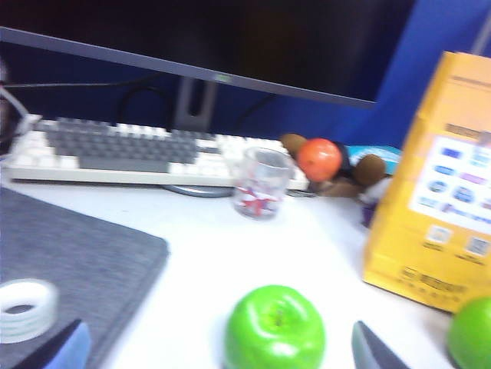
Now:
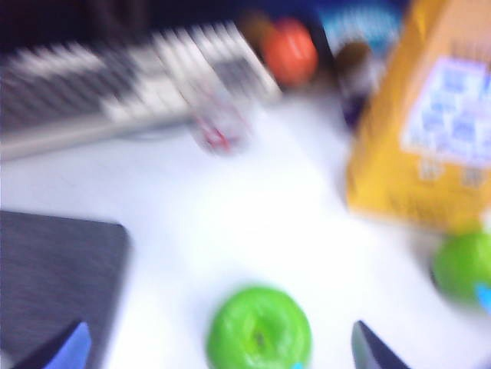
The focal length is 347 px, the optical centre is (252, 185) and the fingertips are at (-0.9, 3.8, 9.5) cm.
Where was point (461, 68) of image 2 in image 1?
[456, 141]
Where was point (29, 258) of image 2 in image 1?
[84, 240]
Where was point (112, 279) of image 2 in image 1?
[148, 269]
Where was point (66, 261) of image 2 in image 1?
[114, 249]
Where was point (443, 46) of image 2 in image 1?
[440, 123]
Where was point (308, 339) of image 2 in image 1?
[321, 330]
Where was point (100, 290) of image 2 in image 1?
[136, 274]
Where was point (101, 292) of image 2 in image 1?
[137, 275]
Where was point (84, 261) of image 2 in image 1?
[128, 252]
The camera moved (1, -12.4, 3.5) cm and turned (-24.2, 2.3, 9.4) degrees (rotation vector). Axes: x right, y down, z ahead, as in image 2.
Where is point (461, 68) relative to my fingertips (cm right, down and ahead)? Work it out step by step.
In image 1: (456, 141)
Lens distortion: small
Corrected for the turn = (456, 141) rotated by (24.2, -2.3, -9.4) degrees = (448, -63)
Parallax in y = -63 - 68 = -131 px
Pixels from centre = -63 - 185 = -248 px
Depth = (focal length · move down - pixels from centre · move ahead) / parallax = (347 · (-12.4) - (-248) · 3.5) / (-131) = (-4302.8 - (-868)) / (-131) = -3434.8 / (-131) = 26.2 cm
Right of the camera = (x - centre x) · depth / focal length = (461 - 252) · 26.2 / 347 = 15.8 cm
Down from the camera = (y - centre y) · depth / focal length = (68 - 185) · 26.2 / 347 = -8.8 cm
From the fingertips = (right, down, depth) - fingertips = (15.8, -8.8, 26.2) - (-0.9, 3.8, 9.5) = (16.7, -12.6, 16.7) cm
If I closed now, would that point be between the fingertips? no
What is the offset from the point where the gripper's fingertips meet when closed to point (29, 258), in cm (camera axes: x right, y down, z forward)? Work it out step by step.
In image 1: (84, 240)
Lens distortion: small
Corrected for the turn = (84, 240) rotated by (24.2, -2.3, -9.4) degrees = (65, 120)
Parallax in y = 120 - 258 = -138 px
Pixels from centre = 120 - 185 = -65 px
Depth = (focal length · move down - pixels from centre · move ahead) / parallax = (347 · (-12.4) - (-65) · 3.5) / (-138) = (-4302.8 - (-227.5)) / (-138) = -4075.3 / (-138) = 29.5 cm
Right of the camera ≈ -18.8 cm
Down from the camera ≈ 6.2 cm
From the fingertips = (right, down, depth) - fingertips = (-18.8, 6.2, 29.5) - (-0.9, 3.8, 9.5) = (-17.9, 2.4, 20.0) cm
If I closed now, would that point be between the fingertips? no
